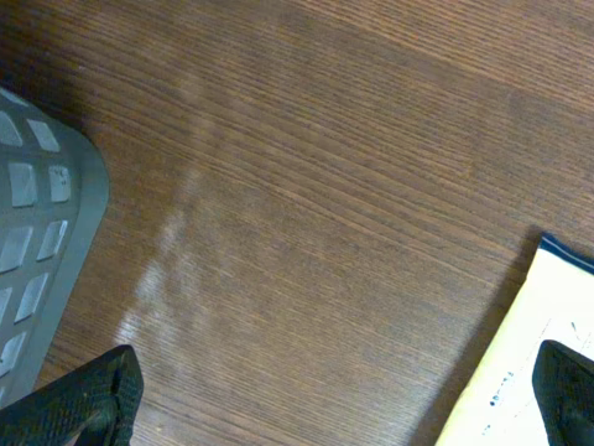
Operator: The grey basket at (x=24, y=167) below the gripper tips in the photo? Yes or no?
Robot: no
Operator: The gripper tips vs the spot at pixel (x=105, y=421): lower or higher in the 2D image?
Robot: higher
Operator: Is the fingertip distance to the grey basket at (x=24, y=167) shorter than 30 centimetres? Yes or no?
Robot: yes
